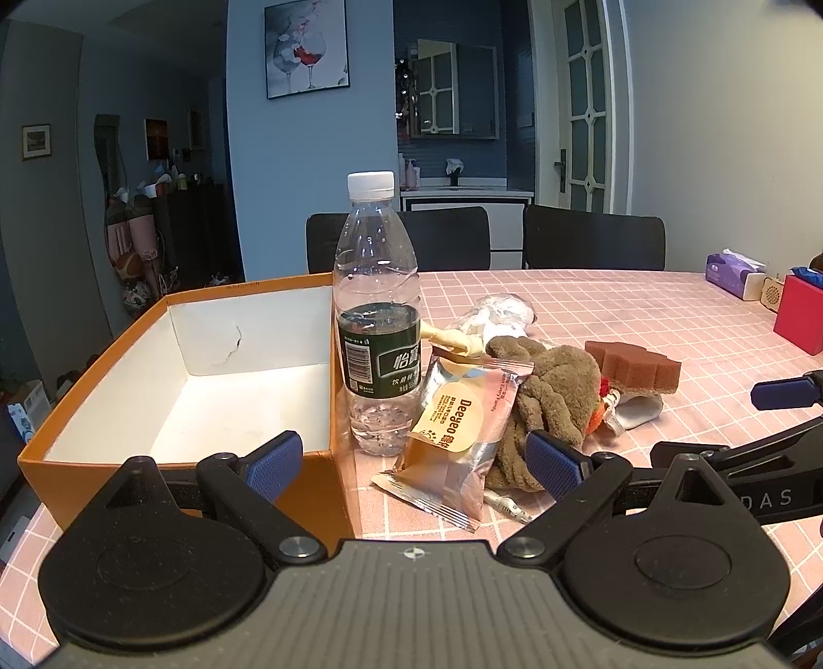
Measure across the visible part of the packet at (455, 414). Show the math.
Actual size ~ 12.7 cm
Endpoints: (423, 510), (475, 357)
Size in the image = sqrt((475 - 423)**2 + (510 - 357)**2) = 162 px
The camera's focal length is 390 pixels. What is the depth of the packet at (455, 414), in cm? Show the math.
Depth = focal length * actual size / size in the image = 390 * 12.7 / 162 = 30.6 cm
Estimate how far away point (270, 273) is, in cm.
206.4
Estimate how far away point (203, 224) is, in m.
2.96
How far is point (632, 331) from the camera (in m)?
0.54
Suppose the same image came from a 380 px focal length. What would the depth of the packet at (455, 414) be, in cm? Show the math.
Depth = focal length * actual size / size in the image = 380 * 12.7 / 162 = 29.8 cm
